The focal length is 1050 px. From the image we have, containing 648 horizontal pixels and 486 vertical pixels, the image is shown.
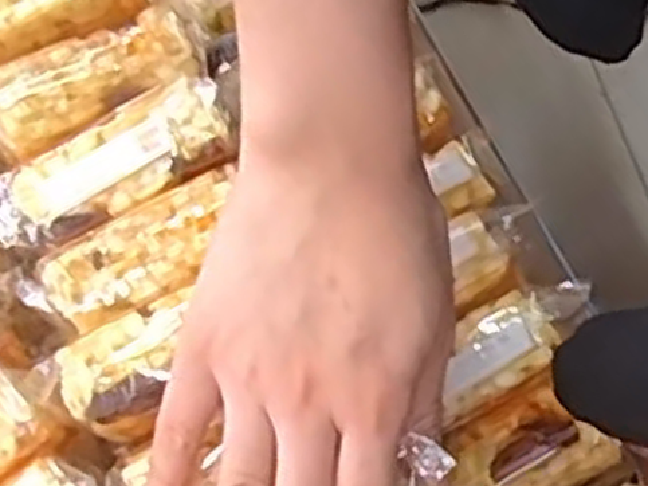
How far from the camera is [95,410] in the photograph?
34.6cm

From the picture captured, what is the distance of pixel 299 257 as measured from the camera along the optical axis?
0.32 metres

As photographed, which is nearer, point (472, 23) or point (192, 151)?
point (192, 151)

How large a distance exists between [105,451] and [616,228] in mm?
269

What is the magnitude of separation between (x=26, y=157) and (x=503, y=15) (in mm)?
271

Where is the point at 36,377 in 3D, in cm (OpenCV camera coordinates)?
(-9.1, 4.3, 34.5)

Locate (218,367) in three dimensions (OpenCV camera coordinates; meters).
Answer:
(-0.032, 0.038, 0.325)

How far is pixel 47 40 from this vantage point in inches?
15.53

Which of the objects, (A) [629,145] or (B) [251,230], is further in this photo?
(A) [629,145]

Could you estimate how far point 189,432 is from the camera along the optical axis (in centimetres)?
33.4

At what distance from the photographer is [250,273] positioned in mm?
323

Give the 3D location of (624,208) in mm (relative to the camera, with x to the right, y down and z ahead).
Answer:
(149, -17, 508)

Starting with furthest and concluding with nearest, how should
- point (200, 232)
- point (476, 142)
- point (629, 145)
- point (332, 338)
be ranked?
point (629, 145), point (476, 142), point (200, 232), point (332, 338)

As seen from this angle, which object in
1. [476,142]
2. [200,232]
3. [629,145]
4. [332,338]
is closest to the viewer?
[332,338]

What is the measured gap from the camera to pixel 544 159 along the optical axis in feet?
1.70

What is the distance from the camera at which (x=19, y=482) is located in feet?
1.17

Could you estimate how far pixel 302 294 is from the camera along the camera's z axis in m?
0.32

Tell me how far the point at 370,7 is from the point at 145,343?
0.14m

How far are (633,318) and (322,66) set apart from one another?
0.465 ft

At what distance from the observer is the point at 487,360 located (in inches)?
15.41

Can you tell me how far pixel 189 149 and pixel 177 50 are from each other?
0.04 meters

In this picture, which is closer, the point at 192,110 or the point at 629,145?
the point at 192,110
